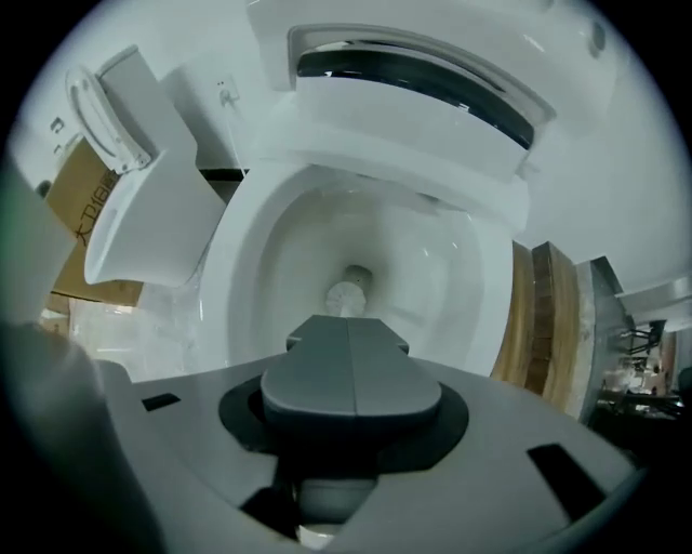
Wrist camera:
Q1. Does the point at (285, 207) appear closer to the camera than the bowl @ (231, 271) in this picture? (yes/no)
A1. no

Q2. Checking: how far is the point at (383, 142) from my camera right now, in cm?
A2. 15.7 centimeters

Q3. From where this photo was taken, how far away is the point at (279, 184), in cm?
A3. 18.7 centimeters

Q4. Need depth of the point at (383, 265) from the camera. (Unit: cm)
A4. 36.3 centimeters

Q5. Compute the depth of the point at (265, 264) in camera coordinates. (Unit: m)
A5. 0.229 meters

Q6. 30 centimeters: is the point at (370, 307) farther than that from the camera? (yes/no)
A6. yes

